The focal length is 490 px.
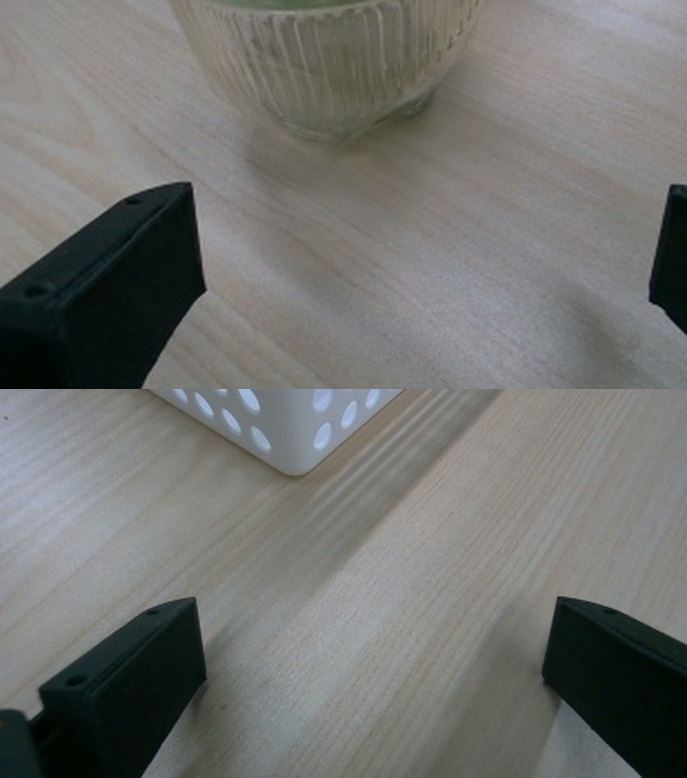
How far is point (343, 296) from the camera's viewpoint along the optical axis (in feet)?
0.399

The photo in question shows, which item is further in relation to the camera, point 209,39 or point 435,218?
point 435,218

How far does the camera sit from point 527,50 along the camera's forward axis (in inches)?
6.02

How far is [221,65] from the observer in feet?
0.353

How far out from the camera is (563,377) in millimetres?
108

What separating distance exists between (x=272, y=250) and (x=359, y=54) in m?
0.059

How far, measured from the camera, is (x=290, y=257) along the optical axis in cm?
12.8

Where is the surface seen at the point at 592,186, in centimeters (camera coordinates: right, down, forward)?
(6.9, -0.2, 12.8)

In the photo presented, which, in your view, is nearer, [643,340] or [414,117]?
[643,340]

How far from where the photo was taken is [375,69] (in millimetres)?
100

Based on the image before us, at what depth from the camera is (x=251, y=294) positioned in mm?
124

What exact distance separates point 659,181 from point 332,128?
91mm

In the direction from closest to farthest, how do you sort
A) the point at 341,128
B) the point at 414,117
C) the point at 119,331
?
the point at 119,331, the point at 341,128, the point at 414,117

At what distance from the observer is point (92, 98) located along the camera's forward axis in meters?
0.161

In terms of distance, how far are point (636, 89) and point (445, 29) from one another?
0.262ft

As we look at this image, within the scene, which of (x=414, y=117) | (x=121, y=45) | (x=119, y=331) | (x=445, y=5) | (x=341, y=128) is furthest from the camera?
(x=121, y=45)

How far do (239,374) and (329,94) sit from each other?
0.068 m

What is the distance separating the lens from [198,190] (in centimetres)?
14.0

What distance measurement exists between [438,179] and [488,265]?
27mm

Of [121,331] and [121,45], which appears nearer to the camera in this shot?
[121,331]

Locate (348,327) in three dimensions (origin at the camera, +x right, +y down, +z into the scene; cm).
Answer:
(0.1, 3.2, 11.8)

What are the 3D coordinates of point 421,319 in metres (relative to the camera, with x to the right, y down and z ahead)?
(0.019, 0.030, 0.117)

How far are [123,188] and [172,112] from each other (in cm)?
2.8
